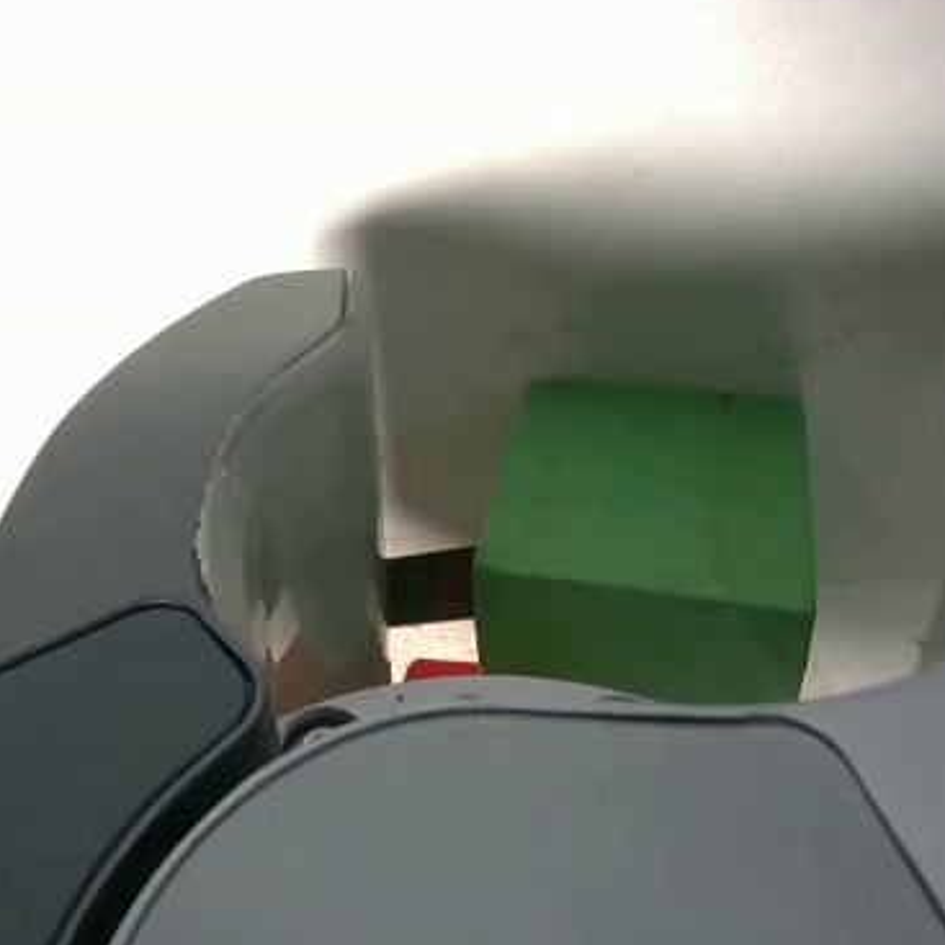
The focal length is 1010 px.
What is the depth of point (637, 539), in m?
0.125
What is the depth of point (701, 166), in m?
0.127
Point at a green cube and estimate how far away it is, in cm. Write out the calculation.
Location: (652, 529)
Endpoints: (485, 528), (813, 555)
Apparent size = √((813 - 485)² + (555 - 528)²) = 329 px
Physical size ≈ 3.9 cm
Distance from the camera = focal length · physical size / apparent size = 1010 · 3.9 / 329 = 12.0 cm
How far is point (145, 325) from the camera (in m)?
0.173
